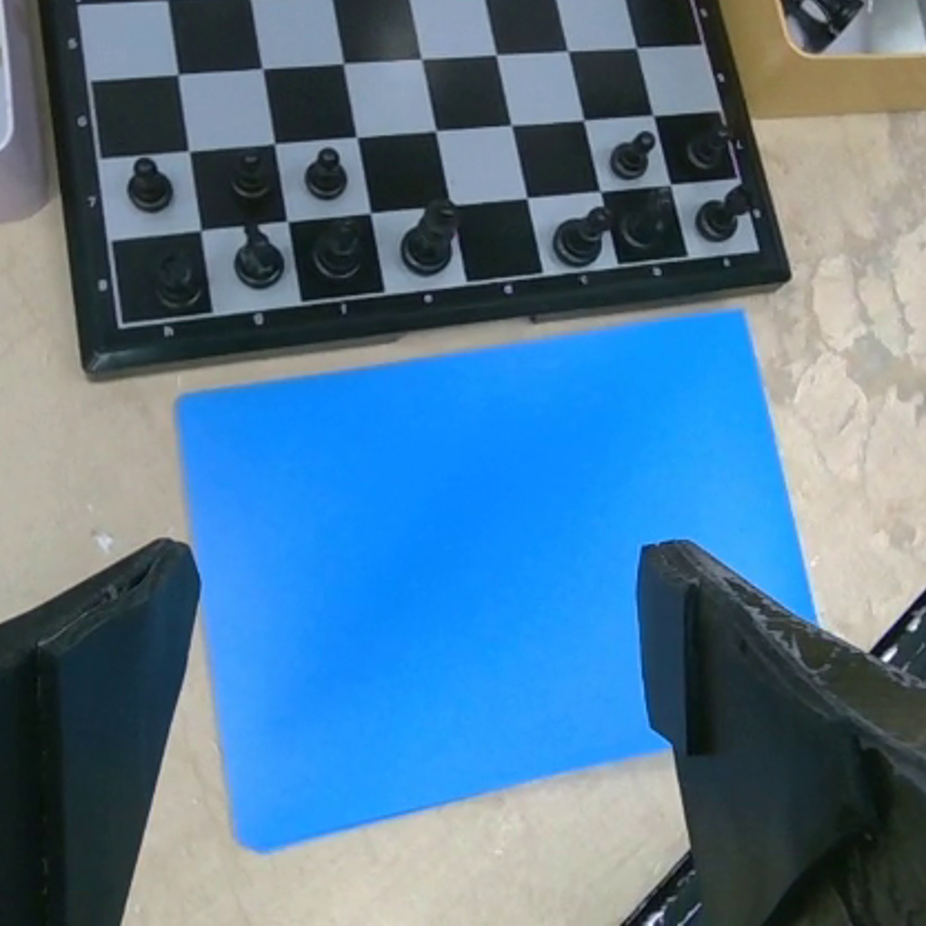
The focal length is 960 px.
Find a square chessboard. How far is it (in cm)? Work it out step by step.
Location: (427, 25)
Edge pixels: (56, 118), (722, 35)
Apparent size = sqrt((722 - 56)^2 + (118 - 35)^2) = 671 px
Real size: about 27.5 cm
Depth = focal length * real size / apparent size = 960 * 27.5 / 671 = 39.3 cm
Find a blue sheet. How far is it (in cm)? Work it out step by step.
Location: (434, 498)
Edge pixels: (465, 353), (532, 778)
Apparent size = sqrt((532 - 465)^2 + (778 - 353)^2) = 430 px
Real size: about 15.8 cm
Depth = focal length * real size / apparent size = 960 * 15.8 / 430 = 35.3 cm
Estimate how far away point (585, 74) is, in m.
0.396
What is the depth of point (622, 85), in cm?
40.0
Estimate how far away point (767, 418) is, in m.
0.382
